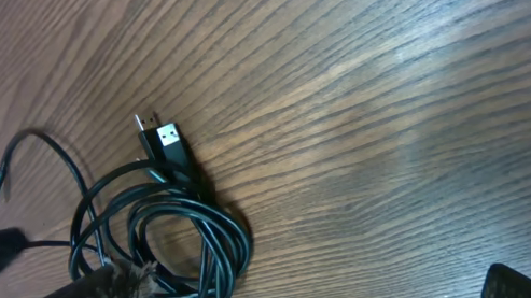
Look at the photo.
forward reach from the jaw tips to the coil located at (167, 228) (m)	0.148
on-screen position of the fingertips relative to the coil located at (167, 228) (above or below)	below
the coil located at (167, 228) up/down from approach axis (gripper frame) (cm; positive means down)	9.5
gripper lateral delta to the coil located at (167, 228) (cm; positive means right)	-11.5
